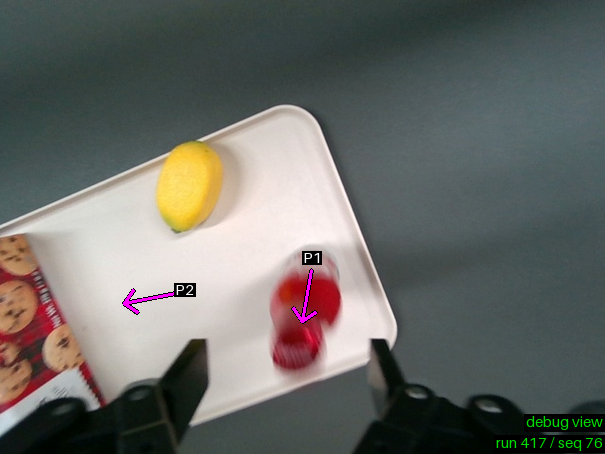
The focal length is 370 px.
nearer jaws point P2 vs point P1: Point P1
